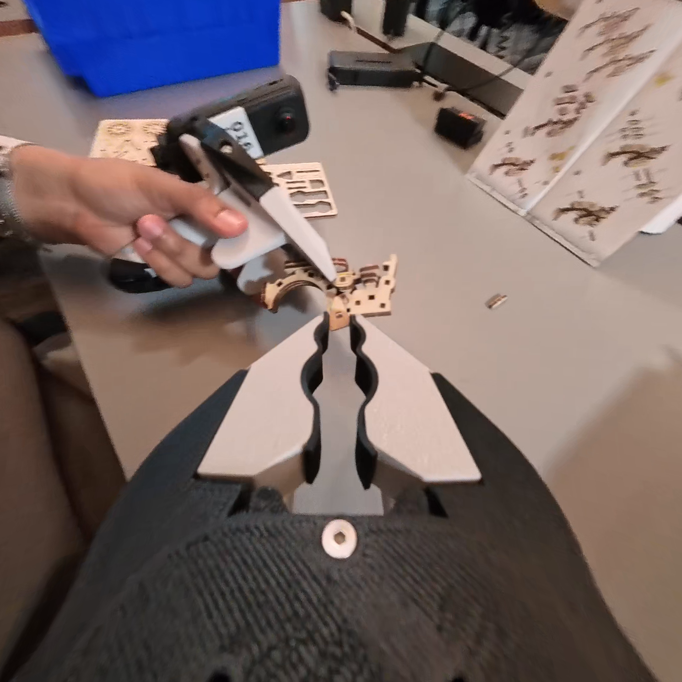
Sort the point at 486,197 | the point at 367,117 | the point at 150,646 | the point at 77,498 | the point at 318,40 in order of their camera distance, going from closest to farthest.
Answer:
the point at 150,646 → the point at 77,498 → the point at 486,197 → the point at 367,117 → the point at 318,40

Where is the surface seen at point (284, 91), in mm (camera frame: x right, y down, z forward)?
(-43, -190, 219)

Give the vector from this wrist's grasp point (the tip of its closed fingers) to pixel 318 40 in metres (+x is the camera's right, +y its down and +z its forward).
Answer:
(-0.040, -0.515, 0.351)

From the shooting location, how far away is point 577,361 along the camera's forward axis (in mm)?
235

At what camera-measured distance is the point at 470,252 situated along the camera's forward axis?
0.28 meters

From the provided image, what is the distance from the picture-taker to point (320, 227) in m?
0.29

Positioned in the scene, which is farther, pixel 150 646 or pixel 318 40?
pixel 318 40

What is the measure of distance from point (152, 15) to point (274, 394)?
1.658 feet

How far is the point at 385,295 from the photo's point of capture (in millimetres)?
175

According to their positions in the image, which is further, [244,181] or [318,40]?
[318,40]

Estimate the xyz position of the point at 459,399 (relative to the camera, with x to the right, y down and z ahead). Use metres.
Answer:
(0.035, 0.017, 0.084)

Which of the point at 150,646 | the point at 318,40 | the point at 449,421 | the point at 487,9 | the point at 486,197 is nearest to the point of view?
the point at 150,646

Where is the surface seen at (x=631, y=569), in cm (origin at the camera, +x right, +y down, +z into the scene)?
(17.2, 13.5, 16.9)

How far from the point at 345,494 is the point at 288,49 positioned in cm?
66.1

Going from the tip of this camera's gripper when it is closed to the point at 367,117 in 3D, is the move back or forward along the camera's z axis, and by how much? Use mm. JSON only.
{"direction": "forward", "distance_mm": 241}

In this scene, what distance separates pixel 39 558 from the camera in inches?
5.28

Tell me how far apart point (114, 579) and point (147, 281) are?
19.9 cm

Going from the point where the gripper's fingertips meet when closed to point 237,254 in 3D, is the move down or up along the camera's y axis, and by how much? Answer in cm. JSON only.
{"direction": "up", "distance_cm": 3.9}

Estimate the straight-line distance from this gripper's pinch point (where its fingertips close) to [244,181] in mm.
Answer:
103

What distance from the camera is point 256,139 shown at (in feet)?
0.78

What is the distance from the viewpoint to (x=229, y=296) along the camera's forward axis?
23.9 cm

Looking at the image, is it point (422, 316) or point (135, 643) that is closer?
point (135, 643)

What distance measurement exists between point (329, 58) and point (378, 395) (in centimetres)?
55.9

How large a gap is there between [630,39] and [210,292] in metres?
0.41

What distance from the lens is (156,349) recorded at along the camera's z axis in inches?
8.35

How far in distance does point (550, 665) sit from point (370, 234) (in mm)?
291

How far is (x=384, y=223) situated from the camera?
29.6cm
